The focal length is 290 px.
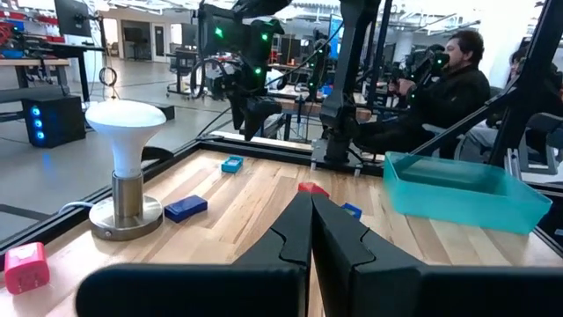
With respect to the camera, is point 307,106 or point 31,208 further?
point 31,208

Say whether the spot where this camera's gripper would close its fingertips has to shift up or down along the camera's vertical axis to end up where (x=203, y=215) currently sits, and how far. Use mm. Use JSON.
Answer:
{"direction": "down", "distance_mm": 71}

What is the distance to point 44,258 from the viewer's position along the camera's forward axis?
309 millimetres

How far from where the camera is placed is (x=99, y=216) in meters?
0.401

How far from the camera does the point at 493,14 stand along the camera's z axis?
3420mm

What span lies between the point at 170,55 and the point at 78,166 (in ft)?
9.169

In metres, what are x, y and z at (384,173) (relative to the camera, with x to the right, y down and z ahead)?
(0.236, 0.028, 0.660)

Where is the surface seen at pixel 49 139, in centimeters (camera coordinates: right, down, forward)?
(-239.3, -22.0, 289.0)

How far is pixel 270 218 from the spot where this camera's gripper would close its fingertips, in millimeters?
379

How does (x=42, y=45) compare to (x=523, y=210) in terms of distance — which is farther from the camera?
(x=42, y=45)

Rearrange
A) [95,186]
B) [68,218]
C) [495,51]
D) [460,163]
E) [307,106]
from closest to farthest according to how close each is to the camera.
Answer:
1. [68,218]
2. [460,163]
3. [307,106]
4. [95,186]
5. [495,51]

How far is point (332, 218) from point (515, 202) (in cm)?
55.4

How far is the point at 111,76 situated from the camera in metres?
4.115

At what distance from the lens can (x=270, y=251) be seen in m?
0.064

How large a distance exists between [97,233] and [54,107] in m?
3.294

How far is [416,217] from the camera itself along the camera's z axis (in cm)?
52.4

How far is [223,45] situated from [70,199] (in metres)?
2.202

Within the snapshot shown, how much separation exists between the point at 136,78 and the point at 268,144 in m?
4.545

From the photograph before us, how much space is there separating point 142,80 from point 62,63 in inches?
59.18

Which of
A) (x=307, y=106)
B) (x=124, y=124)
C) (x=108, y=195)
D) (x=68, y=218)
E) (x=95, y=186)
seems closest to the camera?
(x=124, y=124)

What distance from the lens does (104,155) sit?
113.92 inches

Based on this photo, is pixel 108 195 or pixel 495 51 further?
pixel 495 51

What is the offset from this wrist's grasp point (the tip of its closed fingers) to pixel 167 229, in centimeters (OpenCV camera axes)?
(-18.4, 8.4, 31.7)

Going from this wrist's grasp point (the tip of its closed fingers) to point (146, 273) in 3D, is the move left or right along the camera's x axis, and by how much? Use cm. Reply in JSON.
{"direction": "left", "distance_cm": 2.7}

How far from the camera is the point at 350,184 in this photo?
643 millimetres

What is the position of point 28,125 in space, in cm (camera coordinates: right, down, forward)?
(-255.9, -35.7, 283.5)

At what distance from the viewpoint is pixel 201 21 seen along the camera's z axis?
1.490 ft
